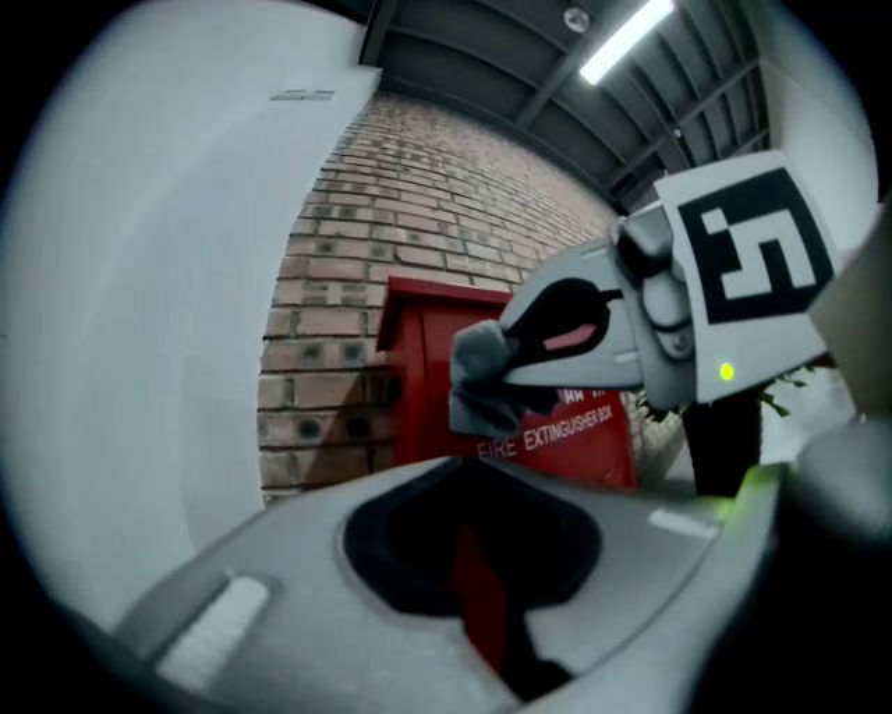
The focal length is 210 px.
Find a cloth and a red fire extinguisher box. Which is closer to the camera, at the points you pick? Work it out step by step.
Cloth: at (491, 407), depth ≈ 13.8 cm
Red fire extinguisher box: at (583, 439), depth ≈ 22.0 cm
Depths: 13.8 < 22.0
Answer: cloth
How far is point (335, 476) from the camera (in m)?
0.27
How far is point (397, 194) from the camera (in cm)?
50.6
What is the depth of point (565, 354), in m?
0.12
